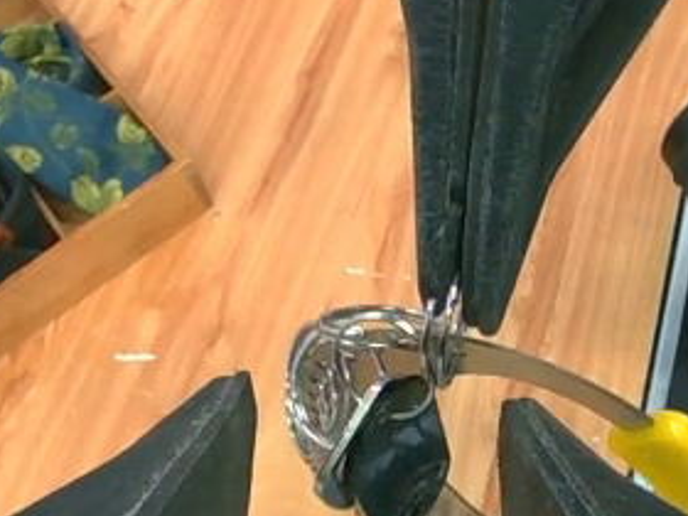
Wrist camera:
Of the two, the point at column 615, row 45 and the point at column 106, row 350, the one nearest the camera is the point at column 615, row 45.
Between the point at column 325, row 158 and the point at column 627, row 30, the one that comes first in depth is the point at column 627, row 30.
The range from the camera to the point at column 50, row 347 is 599mm.
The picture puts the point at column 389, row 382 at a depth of 152mm.
